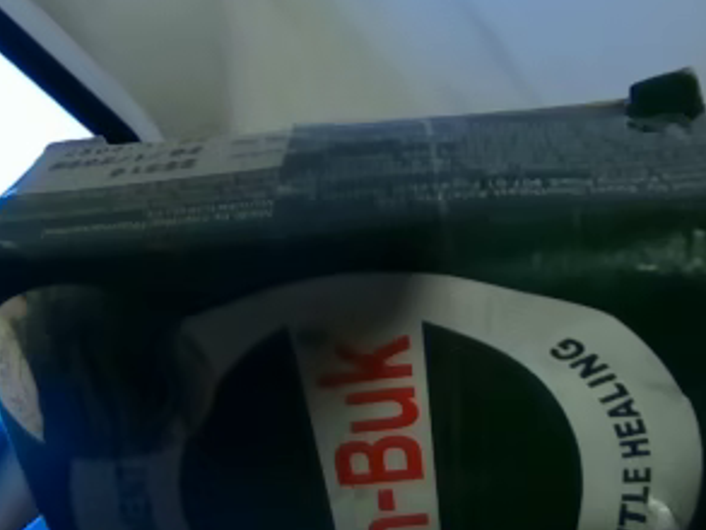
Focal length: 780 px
Input: How much more remote from the camera is the spot at <560, 99> than the spot at <119, 446> (centimeters)?
Output: 13.2 centimetres
Input: How far into the scene is the spot at <256, 470>, counting from the camera (centimeters)?
Output: 6.4 centimetres
Input: Work out how far the spot at <145, 511> is from the camera's viewpoint. Use centimeters.
Output: 6.6 centimetres
Input: What depth does the camera see the spot at <292, 487> at (centimeters)?
Output: 6.4 centimetres
